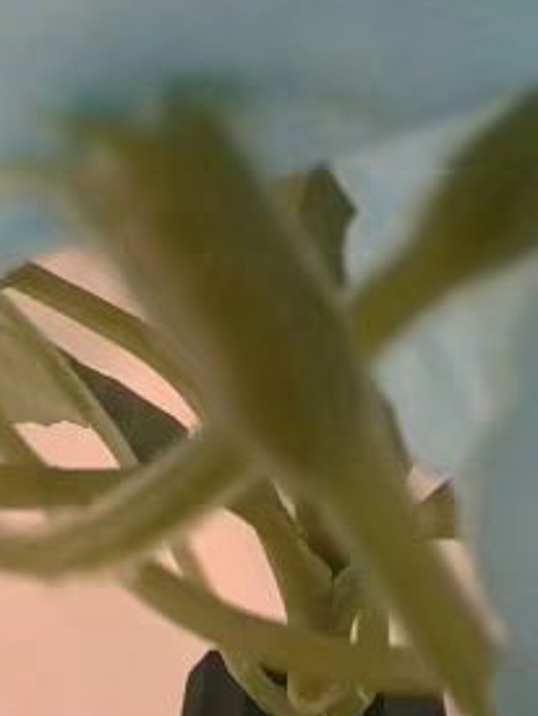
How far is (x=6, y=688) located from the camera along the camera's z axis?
0.701 ft

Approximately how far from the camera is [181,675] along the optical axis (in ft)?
0.71

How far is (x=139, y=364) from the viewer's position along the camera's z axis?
161 mm

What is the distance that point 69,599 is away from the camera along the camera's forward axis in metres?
0.21
